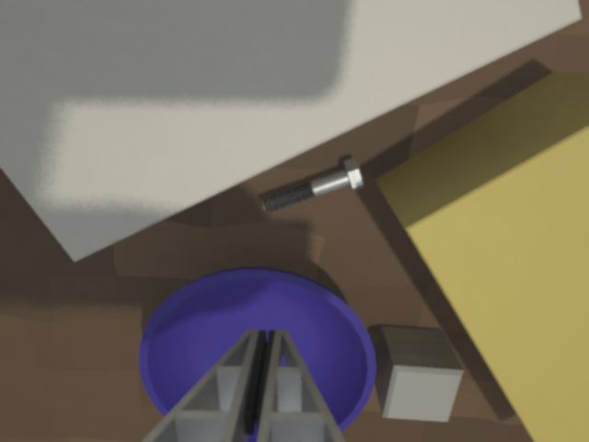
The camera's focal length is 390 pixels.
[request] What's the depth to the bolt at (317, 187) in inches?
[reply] 5.0
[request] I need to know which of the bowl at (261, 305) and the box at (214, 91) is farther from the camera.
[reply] bowl
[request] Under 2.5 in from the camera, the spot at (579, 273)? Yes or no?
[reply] no
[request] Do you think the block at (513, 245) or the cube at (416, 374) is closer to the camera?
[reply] block
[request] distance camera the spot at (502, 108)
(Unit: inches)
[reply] 4.7
